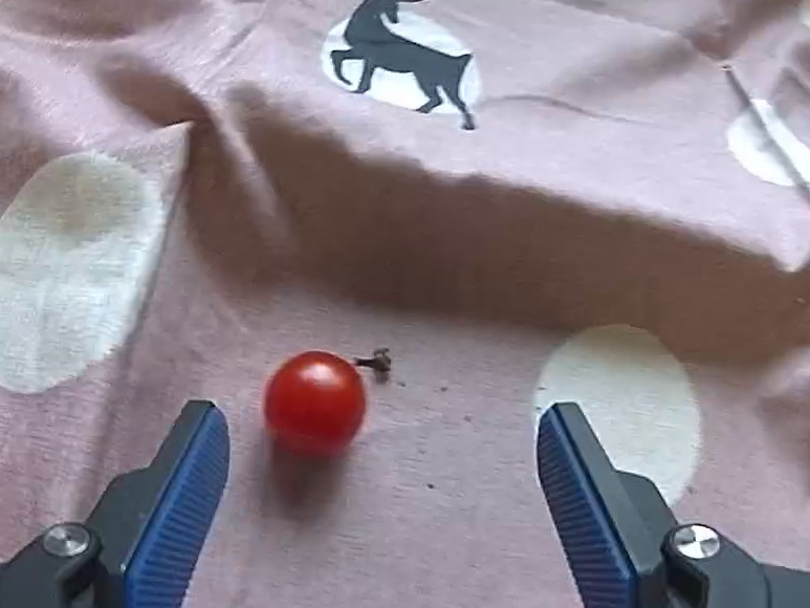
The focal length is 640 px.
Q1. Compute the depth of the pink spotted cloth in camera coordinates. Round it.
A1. 7 in.

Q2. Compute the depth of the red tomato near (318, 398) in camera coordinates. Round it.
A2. 6 in.

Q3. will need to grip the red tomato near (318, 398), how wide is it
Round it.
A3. 1 in.

